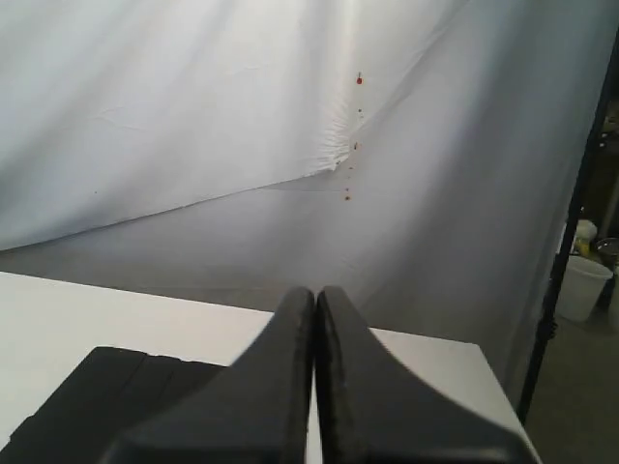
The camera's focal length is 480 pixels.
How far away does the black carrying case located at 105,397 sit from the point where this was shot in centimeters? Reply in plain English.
About 49.0 cm from the camera.

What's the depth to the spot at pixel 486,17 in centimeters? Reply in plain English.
Somewhere near 91.6 cm.

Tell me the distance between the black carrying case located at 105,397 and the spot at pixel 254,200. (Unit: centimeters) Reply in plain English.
Just about 59.7 cm.

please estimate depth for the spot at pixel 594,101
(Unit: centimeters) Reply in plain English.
I'd estimate 95.1 cm.

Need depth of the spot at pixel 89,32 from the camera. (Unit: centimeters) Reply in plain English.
The spot at pixel 89,32 sits about 93.3 cm away.

